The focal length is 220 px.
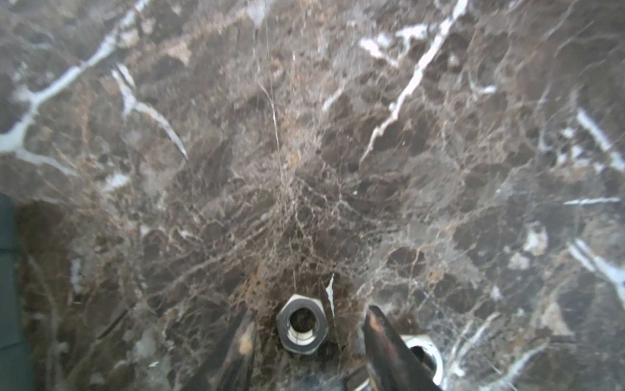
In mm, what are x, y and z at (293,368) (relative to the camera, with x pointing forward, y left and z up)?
(103, 8, -77)

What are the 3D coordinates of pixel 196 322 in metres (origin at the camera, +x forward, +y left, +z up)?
(0.106, 0.055, -0.059)

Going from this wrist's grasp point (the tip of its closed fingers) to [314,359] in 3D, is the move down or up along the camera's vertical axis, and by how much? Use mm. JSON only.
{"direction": "down", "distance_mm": 23}

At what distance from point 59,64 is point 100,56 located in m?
0.024

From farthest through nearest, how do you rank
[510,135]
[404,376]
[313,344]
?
1. [510,135]
2. [313,344]
3. [404,376]

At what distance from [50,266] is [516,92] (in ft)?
0.888

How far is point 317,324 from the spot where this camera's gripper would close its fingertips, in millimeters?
15

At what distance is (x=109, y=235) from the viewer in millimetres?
114

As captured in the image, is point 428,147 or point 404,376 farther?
point 428,147

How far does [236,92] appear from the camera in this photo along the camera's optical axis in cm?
12.9

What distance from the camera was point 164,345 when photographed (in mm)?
105

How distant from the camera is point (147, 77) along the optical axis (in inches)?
5.15

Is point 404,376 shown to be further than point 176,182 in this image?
No

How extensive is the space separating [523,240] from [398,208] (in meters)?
0.066

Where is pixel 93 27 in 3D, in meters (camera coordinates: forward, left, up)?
(0.137, 0.136, 0.098)

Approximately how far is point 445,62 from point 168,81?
167mm

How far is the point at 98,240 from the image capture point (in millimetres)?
113

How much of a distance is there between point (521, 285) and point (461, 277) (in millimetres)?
30

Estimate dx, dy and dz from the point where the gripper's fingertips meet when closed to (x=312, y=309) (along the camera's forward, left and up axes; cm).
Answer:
(1.2, -0.1, -0.3)

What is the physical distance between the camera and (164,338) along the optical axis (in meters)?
0.105

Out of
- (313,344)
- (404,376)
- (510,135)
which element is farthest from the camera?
(510,135)

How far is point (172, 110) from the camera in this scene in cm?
12.7

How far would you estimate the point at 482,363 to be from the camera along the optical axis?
0.341 feet

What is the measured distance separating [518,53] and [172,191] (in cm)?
21.8

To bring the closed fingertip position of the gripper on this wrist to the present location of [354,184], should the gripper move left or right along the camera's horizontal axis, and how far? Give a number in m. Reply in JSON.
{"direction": "right", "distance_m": 0.024}

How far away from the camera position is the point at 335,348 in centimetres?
10.5

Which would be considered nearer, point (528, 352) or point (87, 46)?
point (528, 352)
